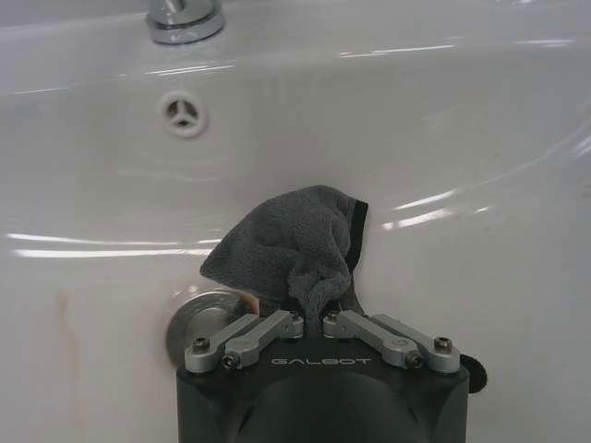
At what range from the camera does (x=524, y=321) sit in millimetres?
213
